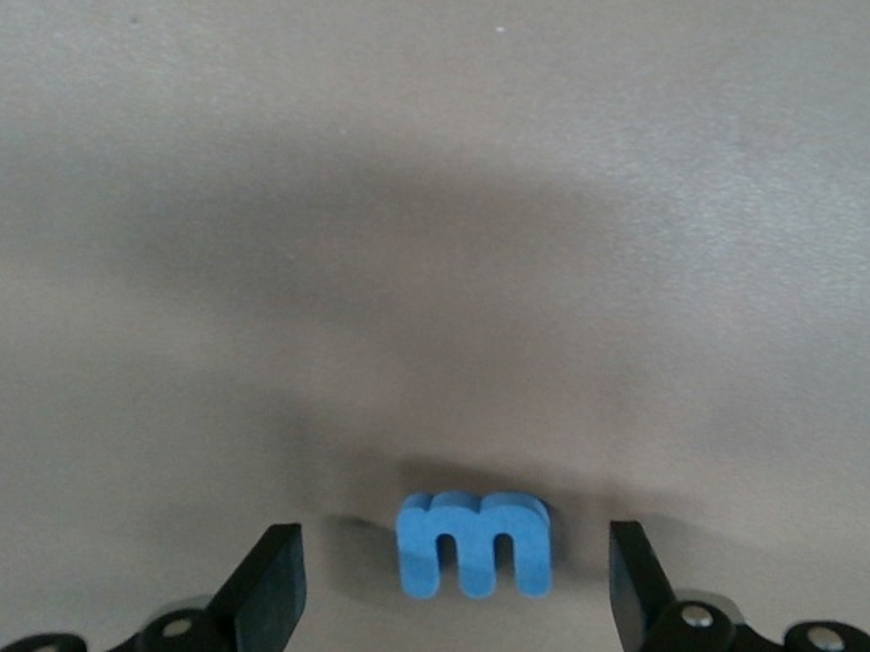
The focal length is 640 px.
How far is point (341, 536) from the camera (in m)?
0.161
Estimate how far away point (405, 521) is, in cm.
15.1
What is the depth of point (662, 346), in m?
0.149
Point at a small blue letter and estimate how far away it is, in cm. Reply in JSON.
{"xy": [466, 516], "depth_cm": 15.0}
